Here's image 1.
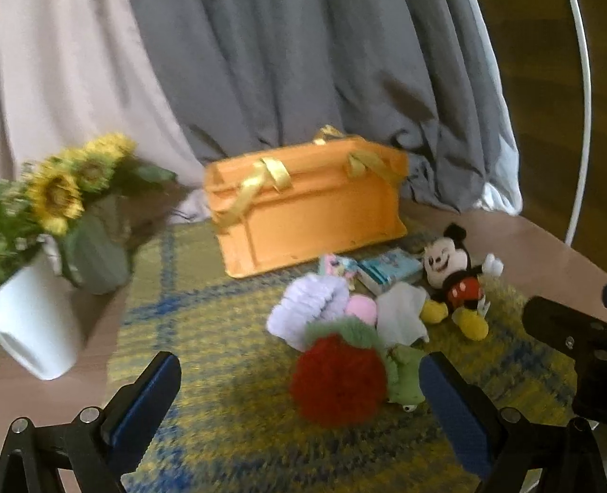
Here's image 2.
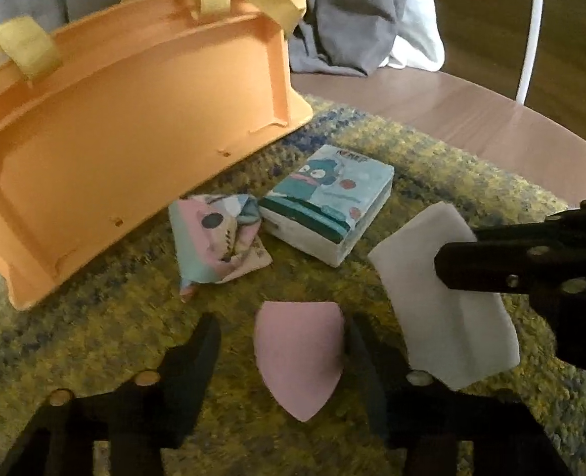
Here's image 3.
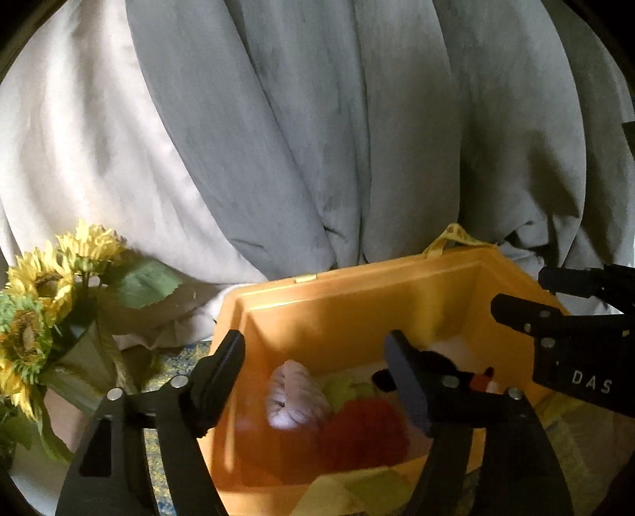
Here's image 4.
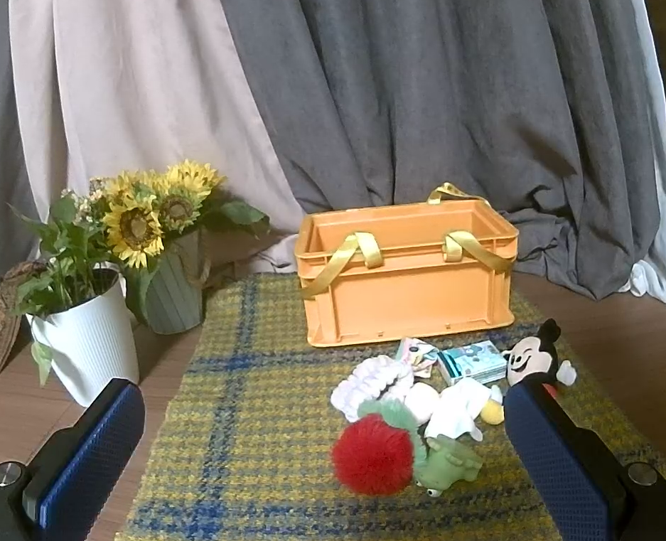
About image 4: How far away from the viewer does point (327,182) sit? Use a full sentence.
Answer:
In camera coordinates, point (327,182) has a depth of 75 cm.
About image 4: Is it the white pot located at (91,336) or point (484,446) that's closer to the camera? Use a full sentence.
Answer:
Looking at the white pot located at (91,336) and point (484,446), what sits nearer the lens is point (484,446).
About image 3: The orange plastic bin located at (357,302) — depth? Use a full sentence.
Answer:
The scene depth at the orange plastic bin located at (357,302) is 23 cm.
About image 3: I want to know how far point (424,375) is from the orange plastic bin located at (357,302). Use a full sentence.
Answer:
The straight-line distance between point (424,375) and the orange plastic bin located at (357,302) is 16 cm.
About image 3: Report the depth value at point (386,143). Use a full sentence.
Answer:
In camera coordinates, point (386,143) has a depth of 20 cm.
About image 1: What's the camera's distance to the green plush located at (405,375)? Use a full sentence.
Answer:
The scene depth at the green plush located at (405,375) is 21 cm.
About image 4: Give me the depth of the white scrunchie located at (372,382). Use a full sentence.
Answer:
Seen from the camera, the white scrunchie located at (372,382) lies at a depth of 44 cm.
